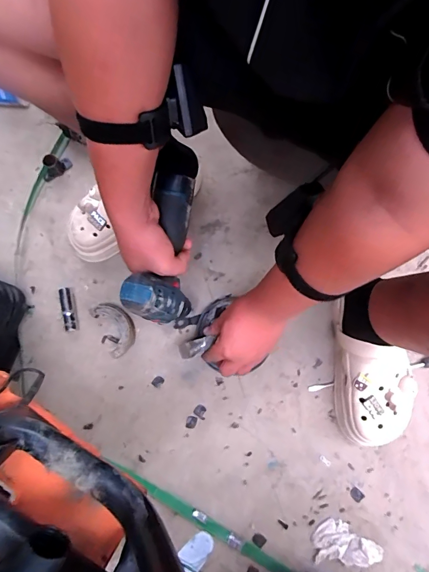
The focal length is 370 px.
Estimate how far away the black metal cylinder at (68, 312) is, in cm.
65.8
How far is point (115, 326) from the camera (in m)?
0.635
